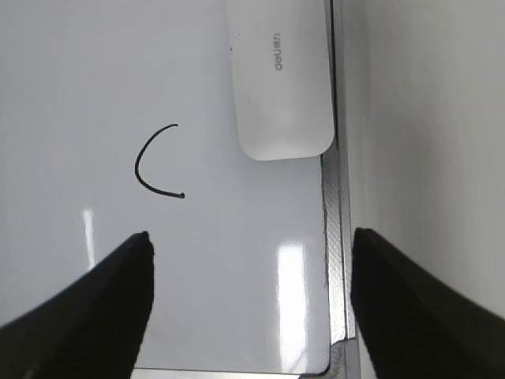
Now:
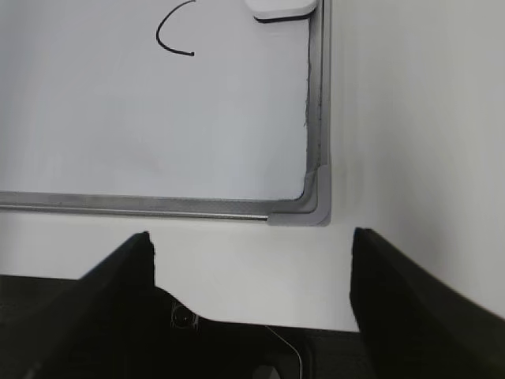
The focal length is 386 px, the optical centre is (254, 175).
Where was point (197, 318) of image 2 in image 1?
out of view
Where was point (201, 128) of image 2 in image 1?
[204, 286]
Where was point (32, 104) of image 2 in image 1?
[3, 256]
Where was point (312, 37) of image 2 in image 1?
[326, 175]
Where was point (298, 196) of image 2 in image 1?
[323, 369]
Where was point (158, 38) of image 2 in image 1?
[137, 174]
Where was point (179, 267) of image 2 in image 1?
out of view
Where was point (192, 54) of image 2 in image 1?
[182, 195]
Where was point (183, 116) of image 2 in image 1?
[181, 272]
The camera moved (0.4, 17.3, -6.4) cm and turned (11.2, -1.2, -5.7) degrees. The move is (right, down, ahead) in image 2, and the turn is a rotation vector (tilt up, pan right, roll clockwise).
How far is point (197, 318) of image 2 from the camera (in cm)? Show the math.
In image 1: out of view, so can't triangulate
Depth ≈ 31.3 cm
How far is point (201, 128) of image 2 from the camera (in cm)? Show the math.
In image 1: (204, 286)
Lens distortion: small
Corrected for the turn = (204, 286) rotated by (-11.2, 1.2, 5.7) degrees = (193, 367)
Parallax in y = 367 - 128 = 239 px
Pixels from centre = 367 - 175 = 192 px
Depth = (focal length · move down - pixels from centre · move ahead) / parallax = (386 · 17.3 - 192 · (-6.4)) / 239 = (6677.8 - (-1228.8)) / 239 = 7906.6 / 239 = 33.1 cm
